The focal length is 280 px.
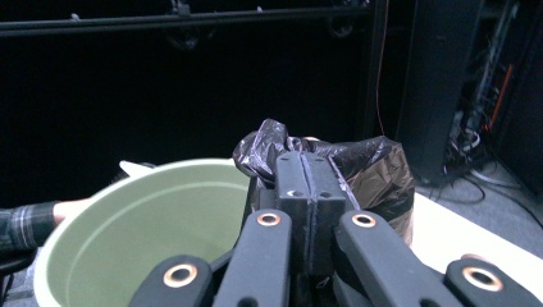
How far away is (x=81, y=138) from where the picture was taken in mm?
1127

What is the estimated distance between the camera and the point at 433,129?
5.144 ft

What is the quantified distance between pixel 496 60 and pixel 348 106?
920mm

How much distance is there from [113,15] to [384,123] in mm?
1513

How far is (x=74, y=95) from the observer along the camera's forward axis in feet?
3.466

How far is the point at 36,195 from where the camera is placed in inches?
44.93

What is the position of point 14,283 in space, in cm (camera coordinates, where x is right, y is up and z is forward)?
(-113.8, -57.8, 123.3)

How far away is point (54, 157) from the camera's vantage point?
111.3cm

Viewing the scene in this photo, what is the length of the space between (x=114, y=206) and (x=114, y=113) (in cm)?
99.4

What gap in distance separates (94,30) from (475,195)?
2124mm

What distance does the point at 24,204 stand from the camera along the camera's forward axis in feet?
3.730

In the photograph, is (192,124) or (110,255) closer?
(110,255)

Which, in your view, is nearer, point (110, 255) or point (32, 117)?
point (110, 255)

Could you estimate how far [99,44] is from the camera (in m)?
1.019

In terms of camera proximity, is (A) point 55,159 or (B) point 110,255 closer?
(B) point 110,255

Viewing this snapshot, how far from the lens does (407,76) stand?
60.59 inches

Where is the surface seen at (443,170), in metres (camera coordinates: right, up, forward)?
(1.060, -0.107, 1.700)
